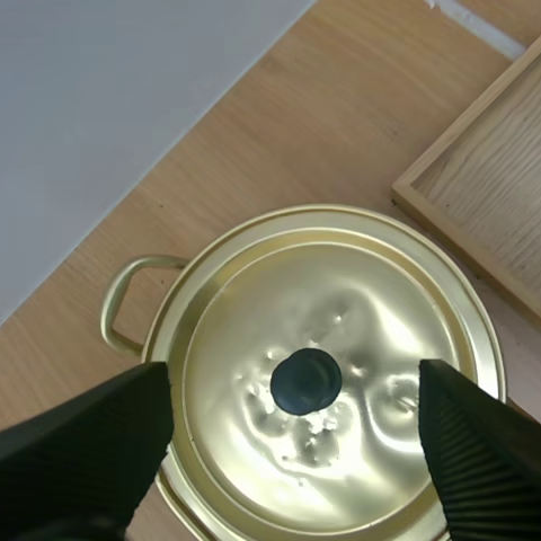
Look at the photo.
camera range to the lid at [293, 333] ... 20 cm
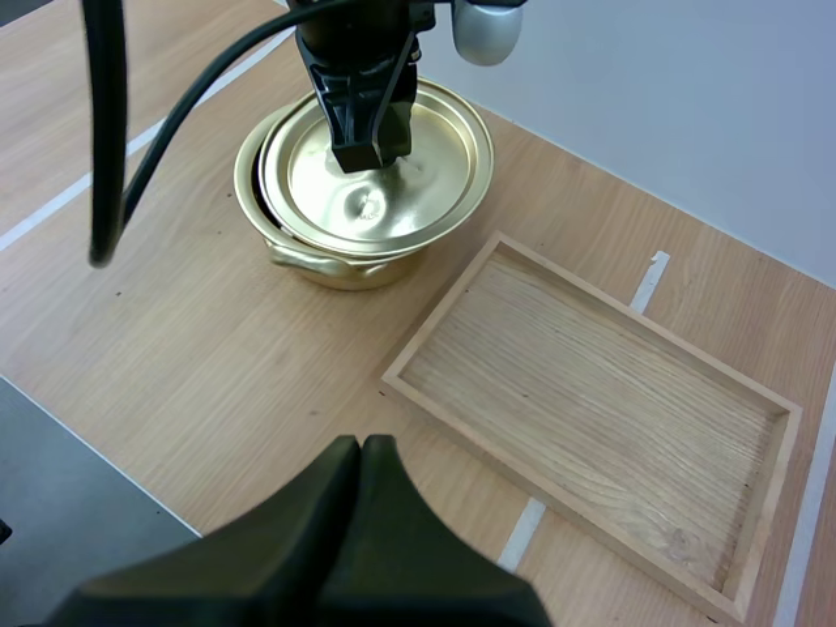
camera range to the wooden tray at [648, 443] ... 36 cm
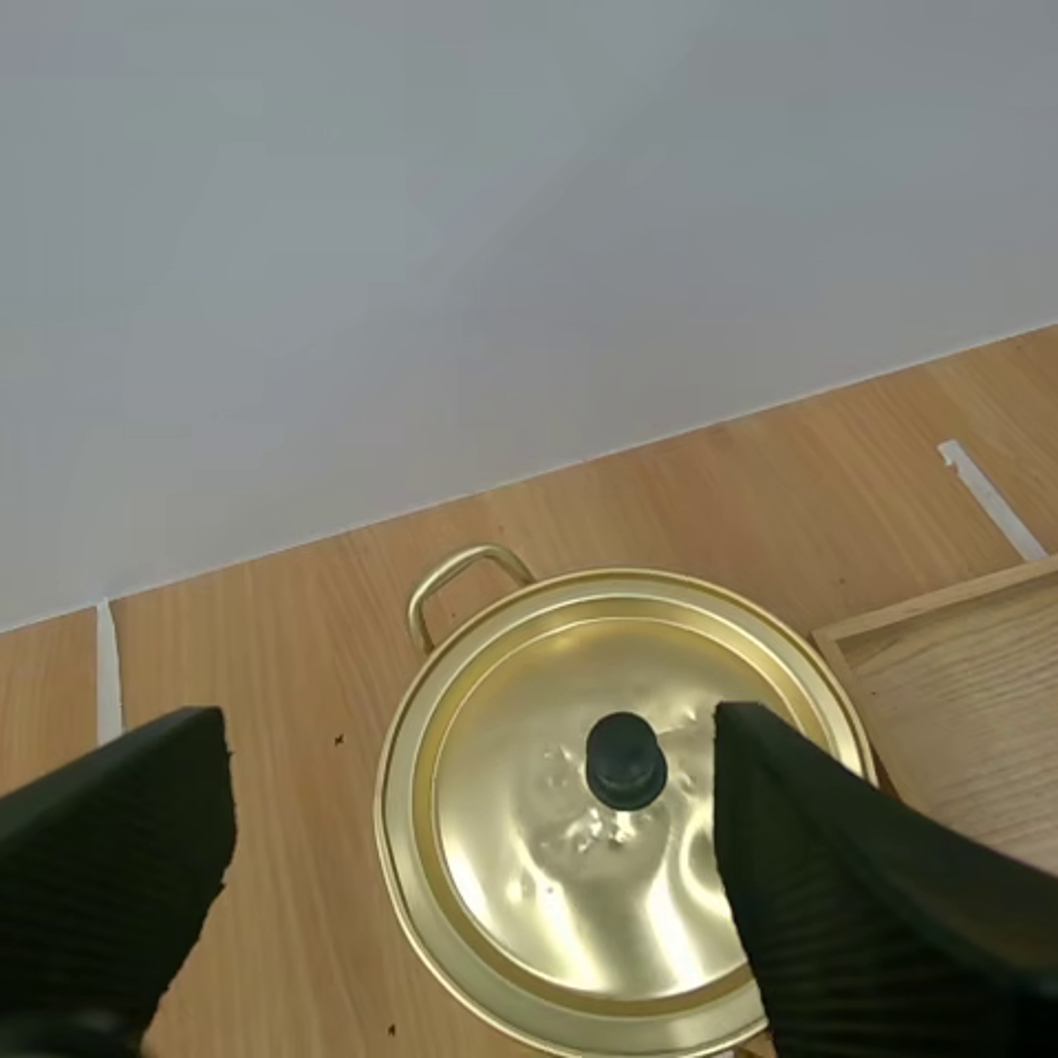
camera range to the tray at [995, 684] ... 37 cm
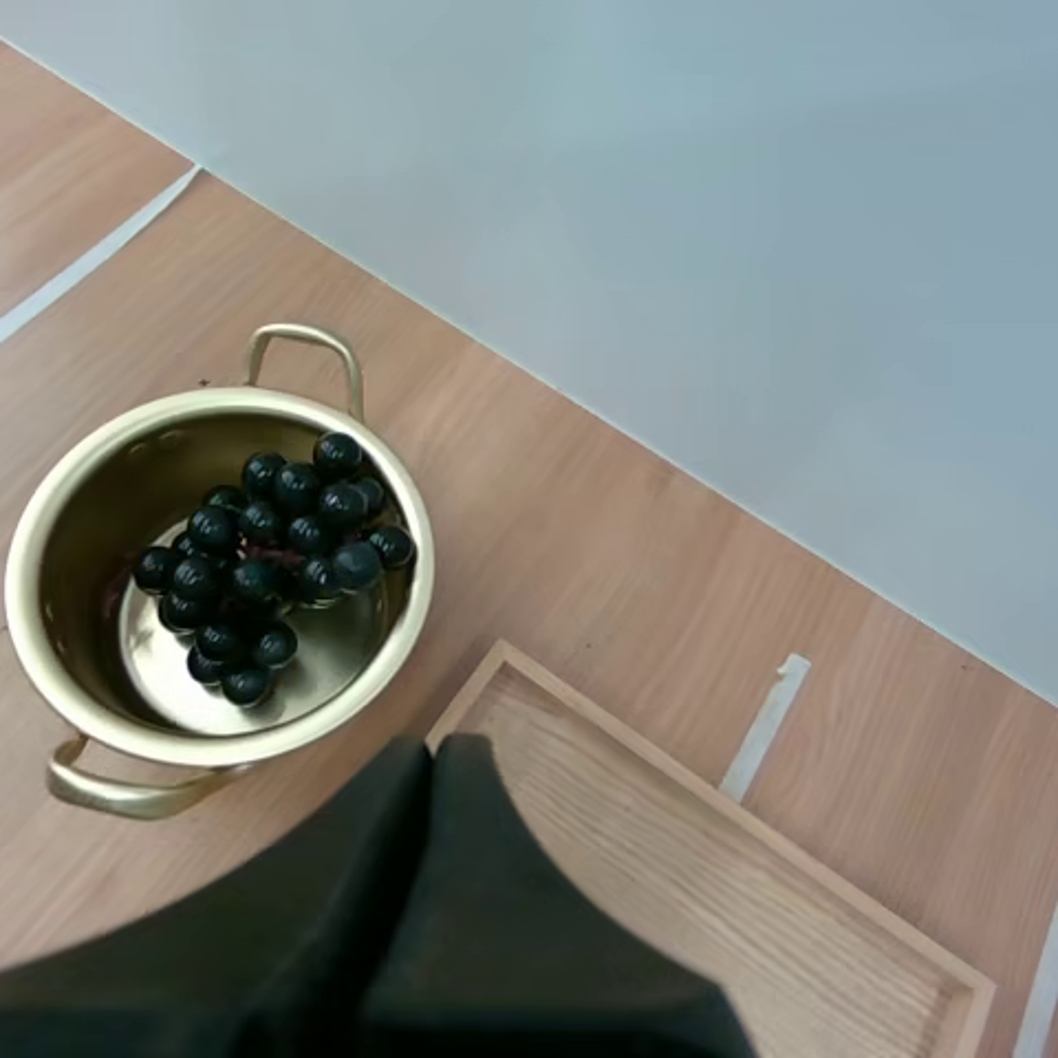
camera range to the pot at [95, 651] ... 37 cm
